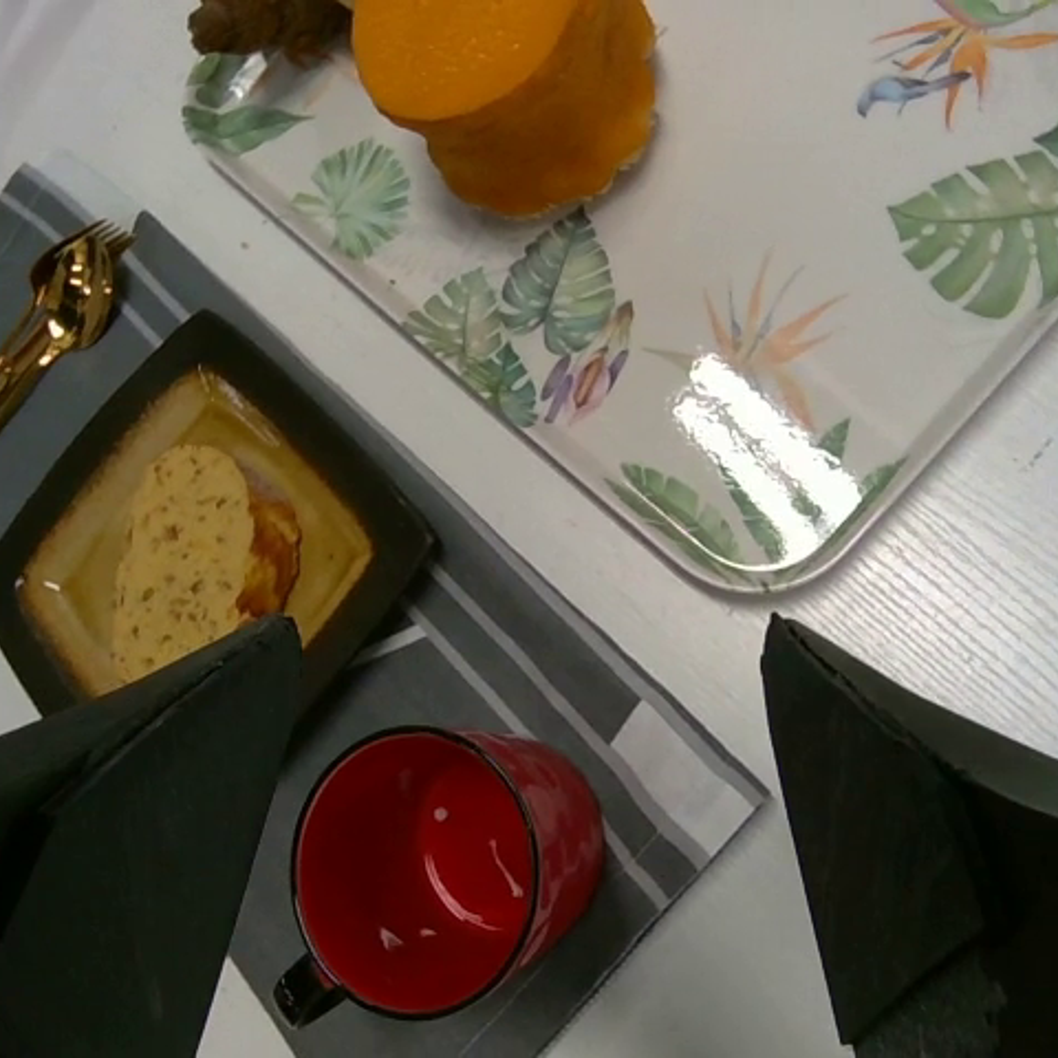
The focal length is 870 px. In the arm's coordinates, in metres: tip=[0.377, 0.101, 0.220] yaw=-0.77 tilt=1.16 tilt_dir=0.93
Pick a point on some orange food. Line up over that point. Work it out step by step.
Orange food: pixel (525, 93)
Where the gripper would land: (707, 711)
Error right in the image ≈ -0.045 m
Error up in the image ≈ 0.222 m
Image right, in the arm's axes = (cos(yaw), sin(yaw)) = (cos(-0.77), sin(-0.77)) = (0.718, -0.696)
Image up, in the arm's axes = (-sin(yaw), cos(yaw)) = (0.696, 0.718)
Move = error right × image right + error up × image up = -0.045 × (0.718, -0.696) + 0.222 × (0.696, 0.718) = (0.122, 0.191) m
Target = tip + move = (0.377, 0.101) + (0.122, 0.191) = (0.499, 0.292) m
Distance to move = √(0.122² + 0.191²) = 0.227 m
Lined up already (within 0.02 m)? 0.227 ≥ 0.02, so no
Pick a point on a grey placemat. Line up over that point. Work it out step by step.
Grey placemat: pixel (486, 651)
Where the gripper would land: (707, 711)
Error right in the image ≈ -0.092 m
Error up in the image ≈ 0.026 m
Image right, in the arm's axes = (cos(yaw), sin(yaw)) = (cos(-0.77), sin(-0.77)) = (0.718, -0.696)
Image up, in the arm's axes = (-sin(yaw), cos(yaw)) = (0.696, 0.718)
Move = error right × image right + error up × image up = -0.092 × (0.718, -0.696) + 0.026 × (0.696, 0.718) = (-0.048, 0.083) m
Target = tip + move = (0.377, 0.101) + (-0.048, 0.083) = (0.329, 0.184) m
Distance to move = √((-0.048)² + 0.083²) = 0.096 m
Lined up already (within 0.02 m)? 0.096 ≥ 0.02, so no
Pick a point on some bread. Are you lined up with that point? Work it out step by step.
Bread: pixel (206, 567)
Where the gripper would land: (707, 711)
Error right in the image ≈ -0.218 m
Error up in the image ≈ 0.064 m
Image right, in the arm's axes = (cos(yaw), sin(yaw)) = (cos(-0.77), sin(-0.77)) = (0.718, -0.696)
Image up, in the arm's axes = (-sin(yaw), cos(yaw)) = (0.696, 0.718)
Move = error right × image right + error up × image up = -0.218 × (0.718, -0.696) + 0.064 × (0.696, 0.718) = (-0.112, 0.198) m
Target = tip + move = (0.377, 0.101) + (-0.112, 0.198) = (0.265, 0.299) m
Distance to move = √((-0.112)² + 0.198²) = 0.227 m
Lined up (within 0.02 m)? 0.227 ≥ 0.02, so no
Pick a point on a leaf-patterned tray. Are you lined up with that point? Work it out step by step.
Leaf-patterned tray: pixel (878, 188)
Where the gripper would land: (707, 711)
Error right in the image ≈ 0.081 m
Error up in the image ≈ 0.209 m
Image right, in the arm's axes = (cos(yaw), sin(yaw)) = (cos(-0.77), sin(-0.77)) = (0.718, -0.696)
Image up, in the arm's axes = (-sin(yaw), cos(yaw)) = (0.696, 0.718)
Move = error right × image right + error up × image up = 0.081 × (0.718, -0.696) + 0.209 × (0.696, 0.718) = (0.204, 0.094) m
Target = tip + move = (0.377, 0.101) + (0.204, 0.094) = (0.581, 0.195) m
Distance to move = √(0.204² + 0.094²) = 0.225 m
Lined up (within 0.02 m)? 0.225 ≥ 0.02, so no
